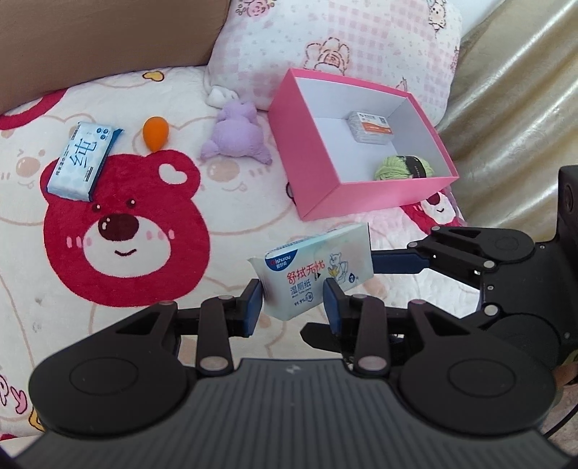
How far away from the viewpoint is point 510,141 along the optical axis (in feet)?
1.939

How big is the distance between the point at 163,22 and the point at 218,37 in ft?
0.351

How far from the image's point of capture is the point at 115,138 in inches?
12.51

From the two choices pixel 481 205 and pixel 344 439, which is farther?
pixel 481 205

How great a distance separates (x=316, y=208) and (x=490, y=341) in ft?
0.981

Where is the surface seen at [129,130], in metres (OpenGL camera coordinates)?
(-0.243, 0.139, -0.337)

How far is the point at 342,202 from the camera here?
356 mm

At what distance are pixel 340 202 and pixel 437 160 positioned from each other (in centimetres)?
25.6

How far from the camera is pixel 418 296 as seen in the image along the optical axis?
408 millimetres

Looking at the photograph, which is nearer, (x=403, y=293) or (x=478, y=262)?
(x=478, y=262)

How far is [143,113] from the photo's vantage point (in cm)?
35.4

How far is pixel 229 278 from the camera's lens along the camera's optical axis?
320 millimetres

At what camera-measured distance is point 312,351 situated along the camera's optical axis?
1.024 ft

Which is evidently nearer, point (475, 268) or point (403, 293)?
point (475, 268)

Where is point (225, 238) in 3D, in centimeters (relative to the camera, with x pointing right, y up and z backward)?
(-8.5, -2.0, -34.0)

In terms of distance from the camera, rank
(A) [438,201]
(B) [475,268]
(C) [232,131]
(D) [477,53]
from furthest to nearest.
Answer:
(D) [477,53], (A) [438,201], (C) [232,131], (B) [475,268]

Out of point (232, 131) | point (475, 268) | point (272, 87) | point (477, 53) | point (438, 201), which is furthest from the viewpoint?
point (477, 53)

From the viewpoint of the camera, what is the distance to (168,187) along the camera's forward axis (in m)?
0.335

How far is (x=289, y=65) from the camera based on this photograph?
0.398 meters

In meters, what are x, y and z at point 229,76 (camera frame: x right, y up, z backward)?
(-0.102, 0.239, -0.387)

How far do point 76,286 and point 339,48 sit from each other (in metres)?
0.554

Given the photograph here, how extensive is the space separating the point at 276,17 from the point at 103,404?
0.490 m

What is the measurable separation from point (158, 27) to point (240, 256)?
387mm
